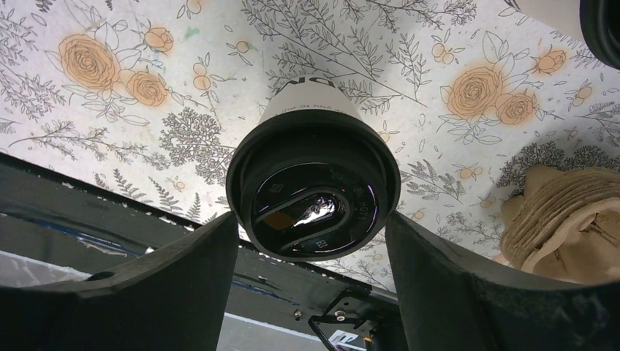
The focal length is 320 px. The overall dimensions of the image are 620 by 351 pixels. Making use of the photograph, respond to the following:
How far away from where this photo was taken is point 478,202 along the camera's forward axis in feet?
1.026

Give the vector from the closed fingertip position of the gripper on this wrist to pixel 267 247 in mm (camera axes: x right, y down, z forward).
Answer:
(-22, 16, 9)

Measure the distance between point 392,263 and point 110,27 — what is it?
0.779ft

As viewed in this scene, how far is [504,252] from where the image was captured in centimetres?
27.6

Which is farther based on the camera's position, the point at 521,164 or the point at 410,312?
the point at 521,164

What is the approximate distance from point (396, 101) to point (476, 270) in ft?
0.637

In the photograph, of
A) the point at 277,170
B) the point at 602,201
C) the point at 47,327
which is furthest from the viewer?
the point at 602,201

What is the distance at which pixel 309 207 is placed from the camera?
15.3 centimetres

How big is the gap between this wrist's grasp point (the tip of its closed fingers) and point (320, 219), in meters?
0.009

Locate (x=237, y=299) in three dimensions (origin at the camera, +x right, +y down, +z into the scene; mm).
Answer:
(-92, 147, 387)

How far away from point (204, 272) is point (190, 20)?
18.4 centimetres

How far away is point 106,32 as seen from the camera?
217 mm

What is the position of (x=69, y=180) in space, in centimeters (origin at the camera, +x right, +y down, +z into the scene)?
(-22.4, 0.1, 28.7)

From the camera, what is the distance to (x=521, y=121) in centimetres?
26.3

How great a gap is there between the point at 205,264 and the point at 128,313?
0.141 feet

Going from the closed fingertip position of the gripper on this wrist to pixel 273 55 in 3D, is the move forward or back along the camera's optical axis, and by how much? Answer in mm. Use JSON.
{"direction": "forward", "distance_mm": 80}

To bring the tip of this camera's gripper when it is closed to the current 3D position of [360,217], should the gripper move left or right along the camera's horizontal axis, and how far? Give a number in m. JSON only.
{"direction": "right", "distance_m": 0.024}

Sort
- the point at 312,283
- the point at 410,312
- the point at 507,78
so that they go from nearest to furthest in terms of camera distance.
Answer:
the point at 410,312, the point at 507,78, the point at 312,283

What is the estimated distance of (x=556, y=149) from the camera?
28.0 centimetres

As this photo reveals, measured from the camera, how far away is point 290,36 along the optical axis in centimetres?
22.2

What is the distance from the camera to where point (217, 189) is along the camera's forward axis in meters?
0.296

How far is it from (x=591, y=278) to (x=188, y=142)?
1.204 ft

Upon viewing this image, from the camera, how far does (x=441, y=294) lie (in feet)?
0.278

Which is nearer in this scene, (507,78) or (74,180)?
(507,78)

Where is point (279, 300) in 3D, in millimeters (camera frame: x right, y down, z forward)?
(-41, 149, 389)

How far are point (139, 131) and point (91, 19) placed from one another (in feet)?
0.276

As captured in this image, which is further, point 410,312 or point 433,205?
point 433,205
